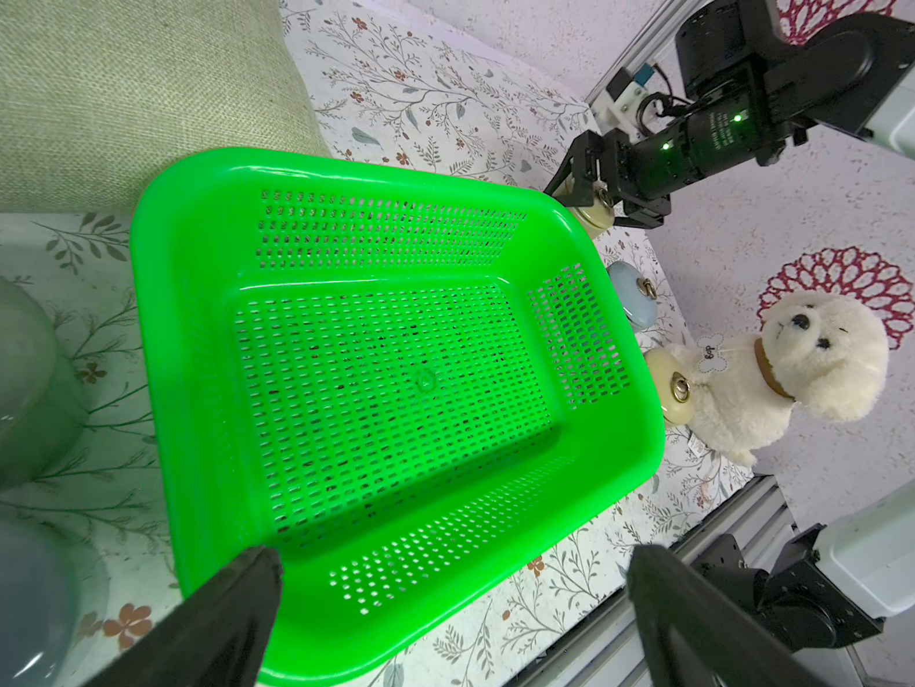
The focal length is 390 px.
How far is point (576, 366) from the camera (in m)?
0.400
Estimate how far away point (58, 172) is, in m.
0.192
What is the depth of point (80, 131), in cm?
18.5
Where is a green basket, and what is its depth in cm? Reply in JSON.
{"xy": [404, 400], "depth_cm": 32.6}
